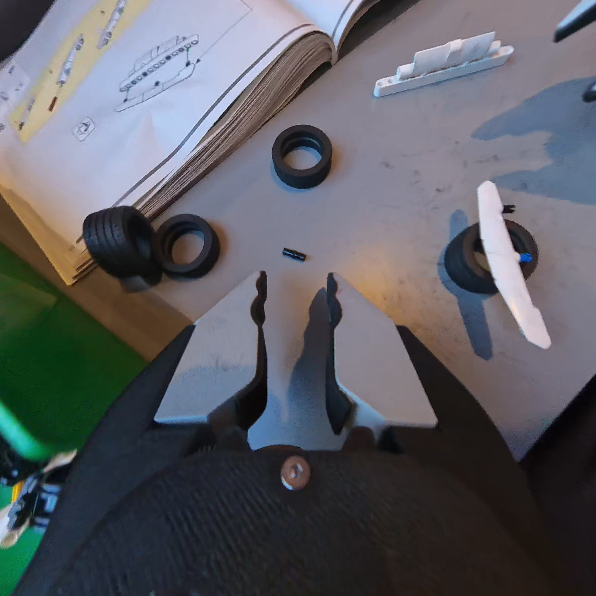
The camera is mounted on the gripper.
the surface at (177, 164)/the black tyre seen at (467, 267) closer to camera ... The black tyre seen at (467, 267).
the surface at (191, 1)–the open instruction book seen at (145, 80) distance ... 6.4 cm.
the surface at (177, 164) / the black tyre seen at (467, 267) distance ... 20.0 cm.
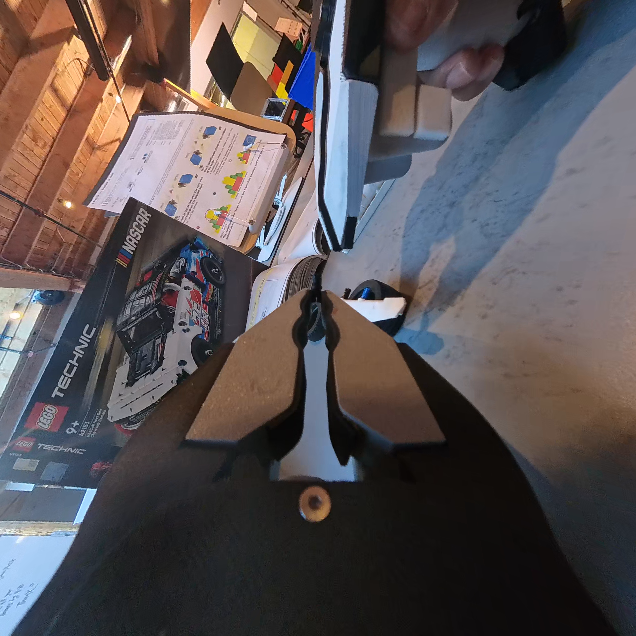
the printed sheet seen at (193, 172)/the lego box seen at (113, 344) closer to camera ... The lego box.
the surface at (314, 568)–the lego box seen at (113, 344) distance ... 50.3 cm.
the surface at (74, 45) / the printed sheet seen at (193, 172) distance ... 569.4 cm.
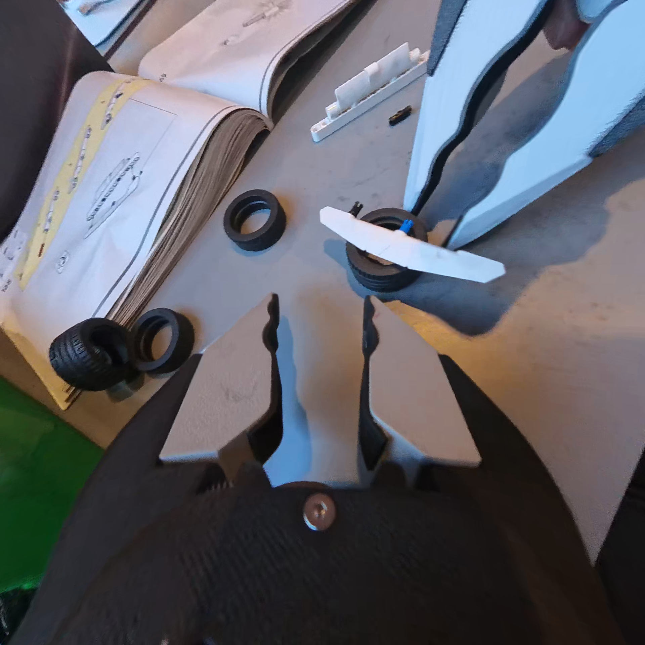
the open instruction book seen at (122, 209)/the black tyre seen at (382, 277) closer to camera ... The black tyre.
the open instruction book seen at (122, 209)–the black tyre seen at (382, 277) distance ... 19.5 cm.
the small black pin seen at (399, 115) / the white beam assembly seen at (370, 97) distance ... 2.8 cm.
